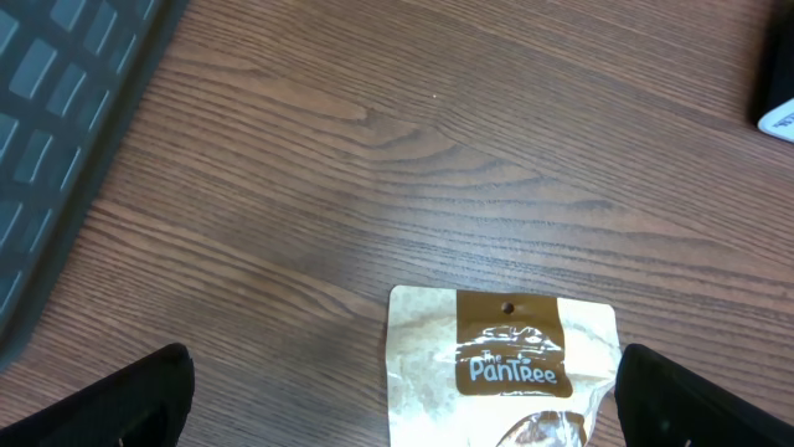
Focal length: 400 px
fingertip plane to the brown pouch at (503, 360) (inches): 4.5
required lateral move for the brown pouch at (503, 360): right
